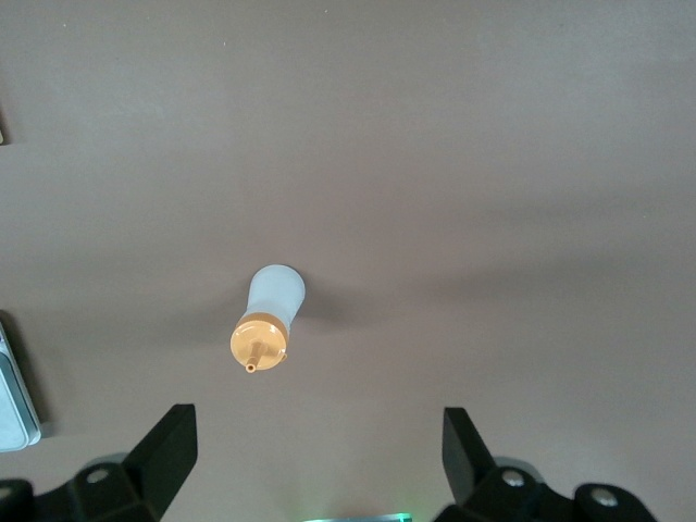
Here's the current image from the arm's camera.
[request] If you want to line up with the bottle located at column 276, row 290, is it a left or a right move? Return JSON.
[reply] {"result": "left"}
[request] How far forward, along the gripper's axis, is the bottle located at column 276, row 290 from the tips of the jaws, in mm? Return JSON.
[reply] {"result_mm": 311}
